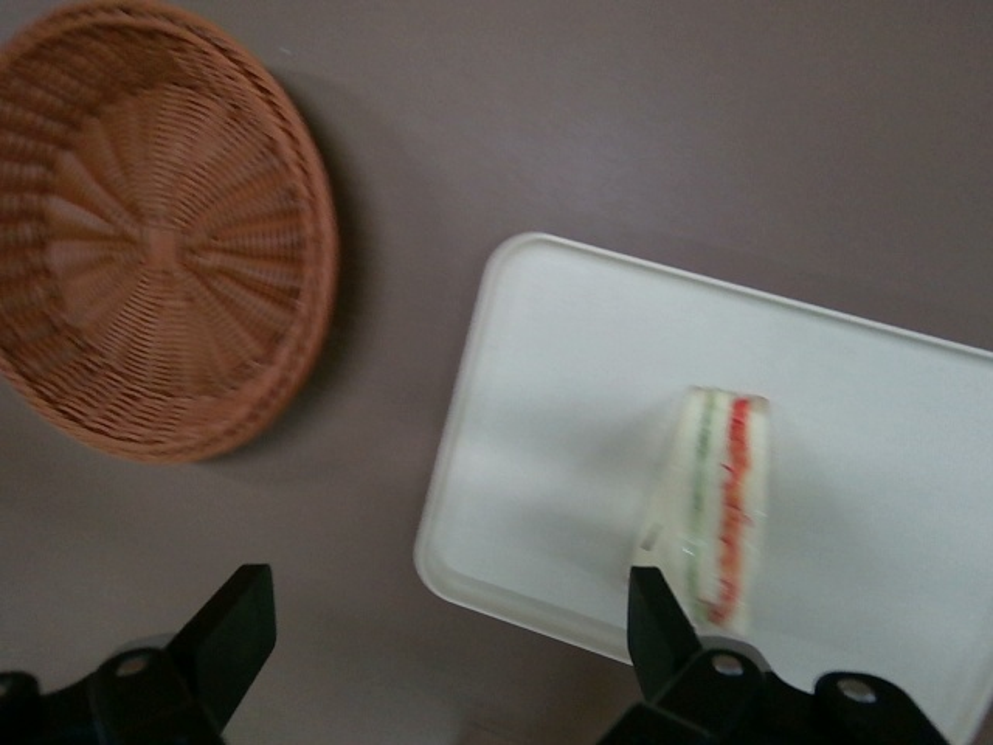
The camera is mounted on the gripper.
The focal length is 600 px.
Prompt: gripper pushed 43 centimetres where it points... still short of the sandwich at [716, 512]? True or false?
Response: false

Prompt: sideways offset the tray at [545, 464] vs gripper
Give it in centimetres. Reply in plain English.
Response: Centering the tool tip on the tray at [545, 464] calls for a sideways translation of 4.4 centimetres right.

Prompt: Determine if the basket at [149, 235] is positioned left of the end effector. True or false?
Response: true

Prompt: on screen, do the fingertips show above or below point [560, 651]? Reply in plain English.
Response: The fingertips appear above point [560, 651] in the image.

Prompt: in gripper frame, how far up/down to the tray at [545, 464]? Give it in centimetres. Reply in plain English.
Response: The gripper's vertical error to the tray at [545, 464], expressed in its own frame, is 4.7 centimetres down.

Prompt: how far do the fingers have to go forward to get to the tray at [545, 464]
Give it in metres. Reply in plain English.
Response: For the fingertips to be even with the tray at [545, 464], the arm must advance 0.246 metres.

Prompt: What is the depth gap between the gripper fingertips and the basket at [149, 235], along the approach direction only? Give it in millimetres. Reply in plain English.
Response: Measured along the approach axis, the fingertips are short of the basket at [149, 235] by 292 millimetres.

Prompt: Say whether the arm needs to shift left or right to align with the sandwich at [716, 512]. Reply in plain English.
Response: The side of the gripper that the sandwich at [716, 512] is on is the right.

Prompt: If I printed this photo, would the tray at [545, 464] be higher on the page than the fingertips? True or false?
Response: True.

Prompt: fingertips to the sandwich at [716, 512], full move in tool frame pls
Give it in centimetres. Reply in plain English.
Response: The TCP reaches the sandwich at [716, 512] after a tool-frame translation of 15.5 centimetres right, 7.3 centimetres down and 22.3 centimetres forward.

